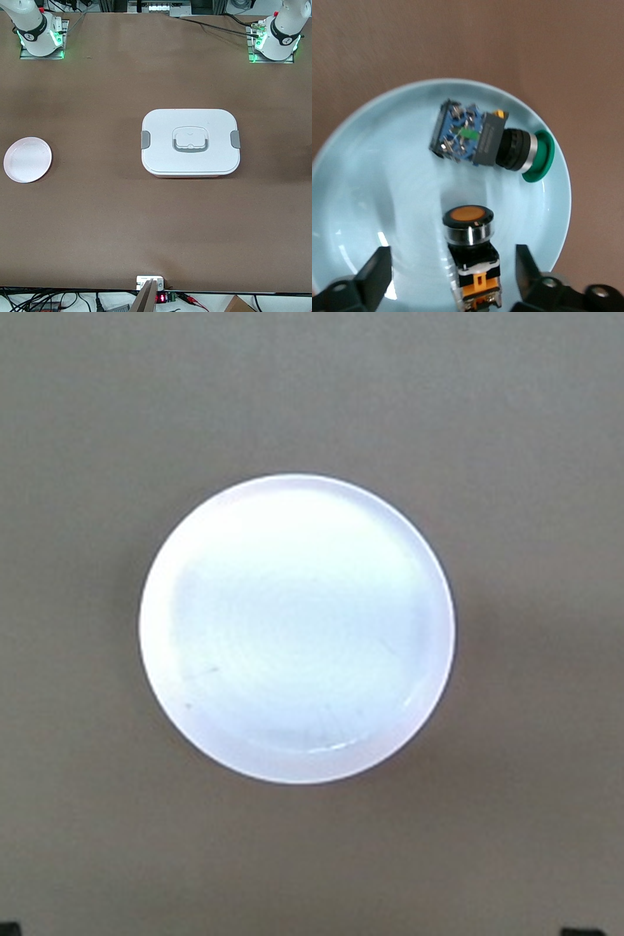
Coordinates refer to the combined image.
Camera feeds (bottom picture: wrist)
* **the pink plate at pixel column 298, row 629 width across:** 18.6 cm.
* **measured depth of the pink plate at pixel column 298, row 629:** 54.7 cm.
